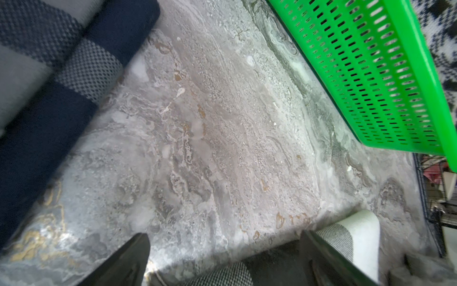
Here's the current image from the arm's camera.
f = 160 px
The fingertips will meet the basket at (360, 42) after a gripper-frame move of 12.9 centimetres to the right, 10.1 centimetres up and 11.4 centimetres forward.
Lining up the fingers on the cloth at (40, 137) means moving them 10.2 centimetres to the left and 5.2 centimetres up.
Along where the gripper points, the separation between its tips and the cloth at (40, 137) is 1.9 centimetres.
